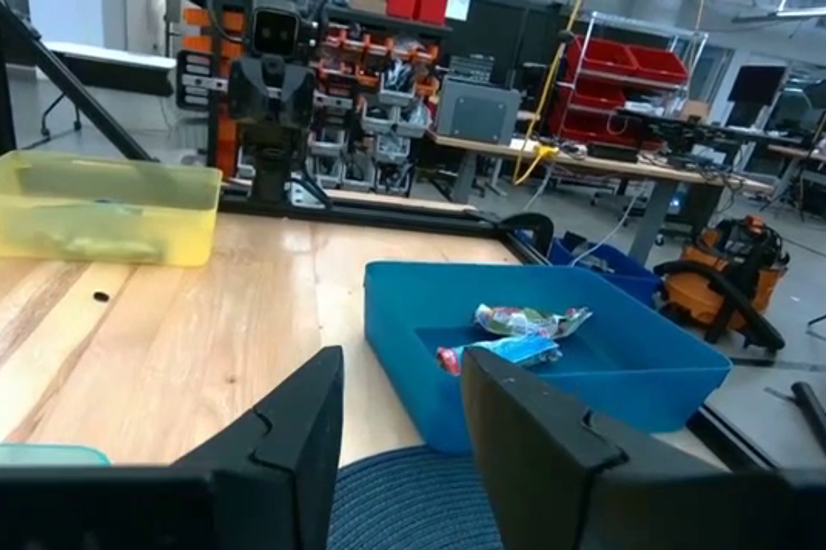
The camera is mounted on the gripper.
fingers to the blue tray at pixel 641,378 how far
That's about 312 mm.

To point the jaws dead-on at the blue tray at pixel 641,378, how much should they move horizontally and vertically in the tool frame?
You'd move 190 mm to the right and 133 mm down.

